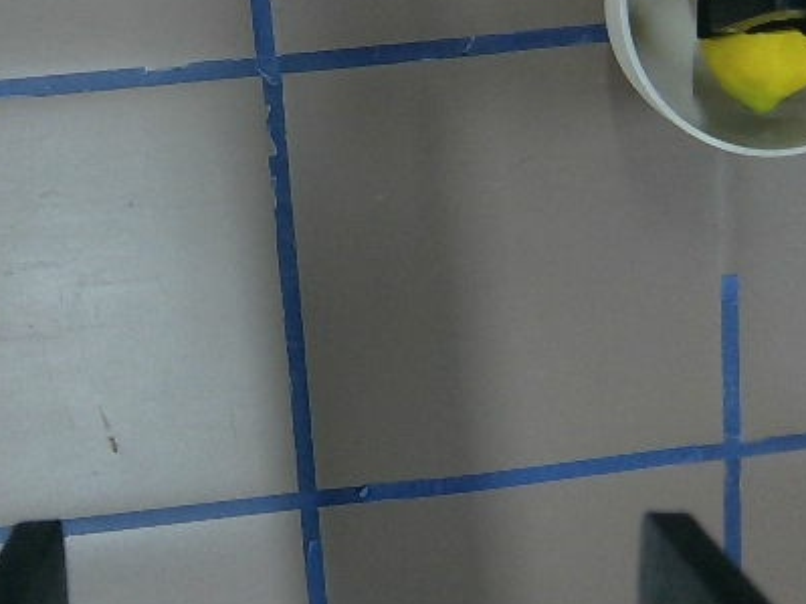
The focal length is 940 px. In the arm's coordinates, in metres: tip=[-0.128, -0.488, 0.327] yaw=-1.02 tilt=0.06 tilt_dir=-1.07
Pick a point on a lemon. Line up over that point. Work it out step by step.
Lemon: pixel (764, 65)
Where the gripper would land: (261, 235)
Gap right in the image ≈ 0.239 m
Gap up in the image ≈ 0.082 m
Image right, in the arm's axes = (cos(yaw), sin(yaw)) = (cos(-1.02), sin(-1.02)) = (0.523, -0.852)
Image up, in the arm's axes = (-sin(yaw), cos(yaw)) = (0.852, 0.523)
Move = gap right · image right + gap up · image up = 0.239 · (0.523, -0.852) + 0.082 · (0.852, 0.523) = (0.195, -0.161) m
Target = tip + move = (-0.128, -0.488) + (0.195, -0.161) = (0.067, -0.649) m
Length of the move = √(0.195² + (-0.161)²) = 0.253 m
Lined up before moving (within 0.02 m)? 0.253 ≥ 0.02, so no
